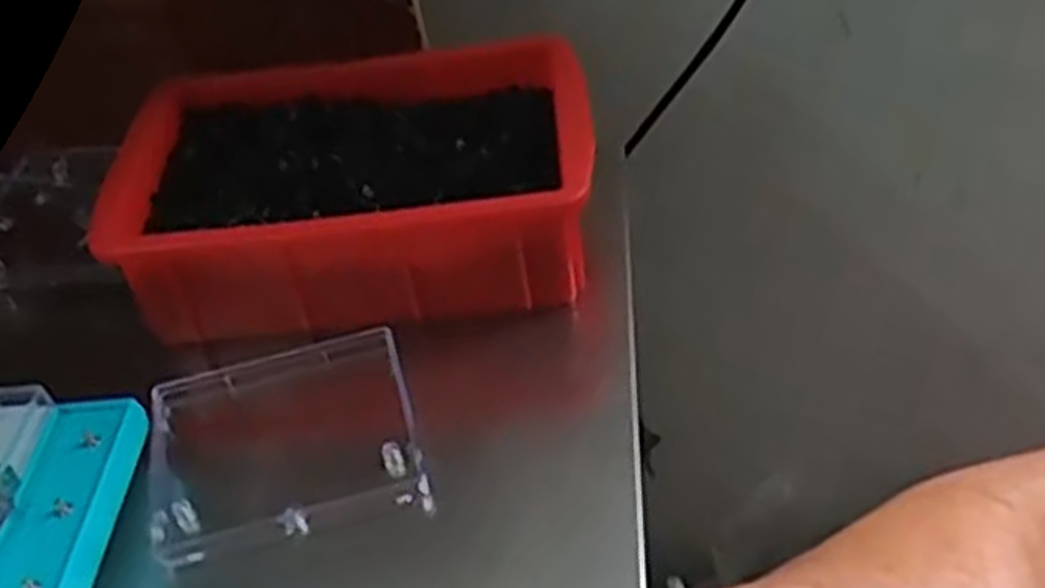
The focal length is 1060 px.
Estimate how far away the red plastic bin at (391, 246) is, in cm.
47.2
